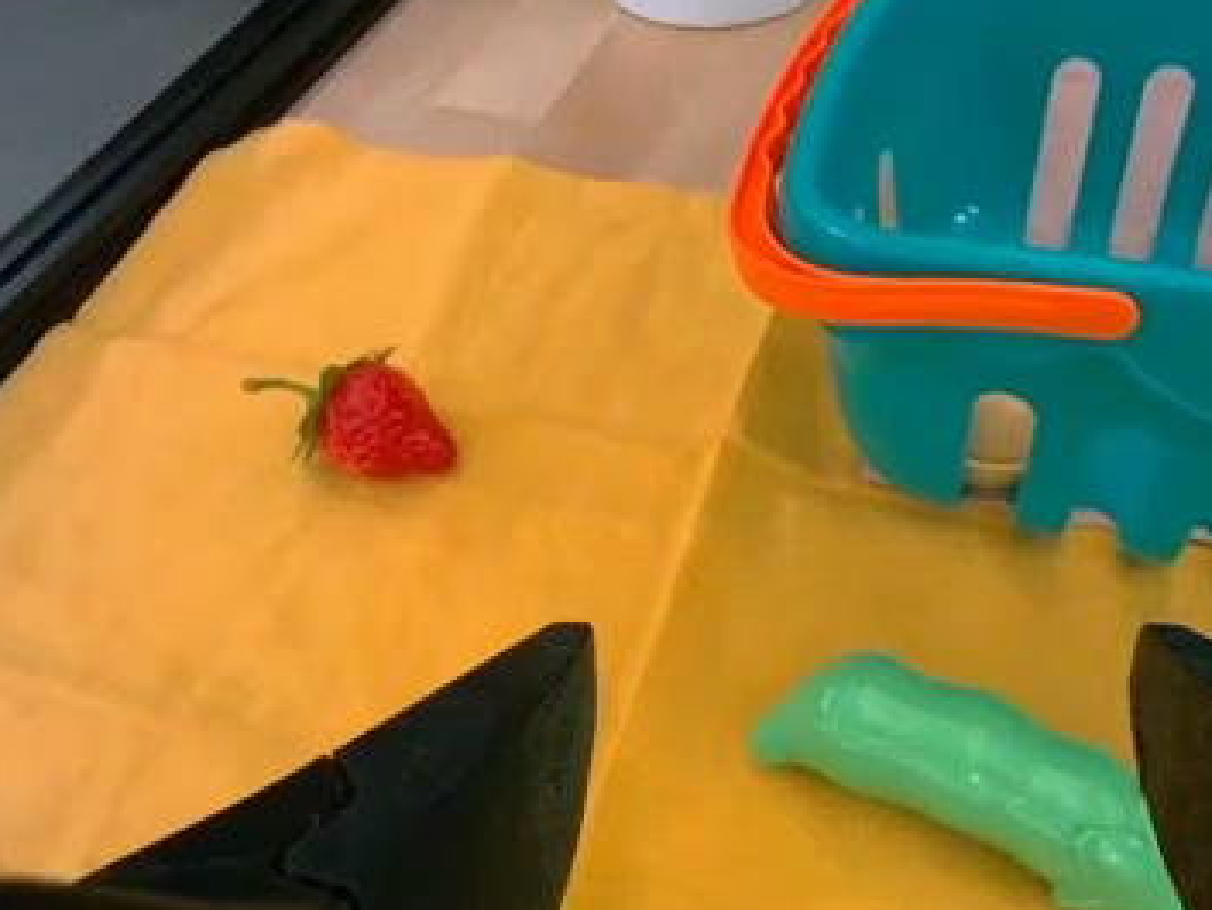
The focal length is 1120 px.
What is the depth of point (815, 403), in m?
0.303
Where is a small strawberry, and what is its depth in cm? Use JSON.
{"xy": [369, 417], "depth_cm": 28.2}
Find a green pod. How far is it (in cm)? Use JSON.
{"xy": [966, 788], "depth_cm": 21.4}
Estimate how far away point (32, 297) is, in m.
0.333
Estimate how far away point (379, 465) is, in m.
0.286
